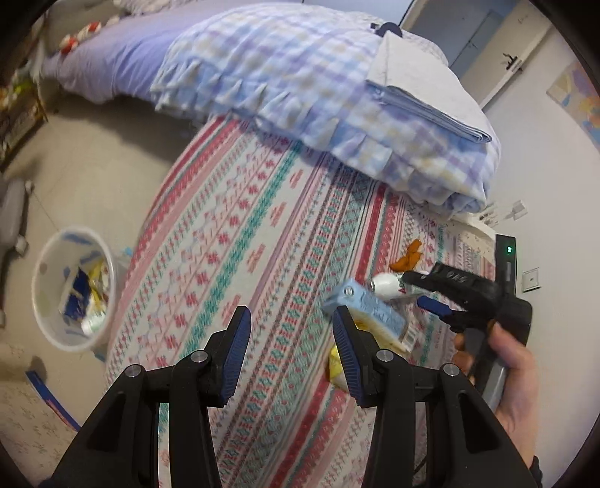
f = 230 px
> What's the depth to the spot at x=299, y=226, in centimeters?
About 30.0 cm from the camera.
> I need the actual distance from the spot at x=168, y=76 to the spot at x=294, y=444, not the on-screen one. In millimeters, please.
Roughly 612 mm in a straight line.
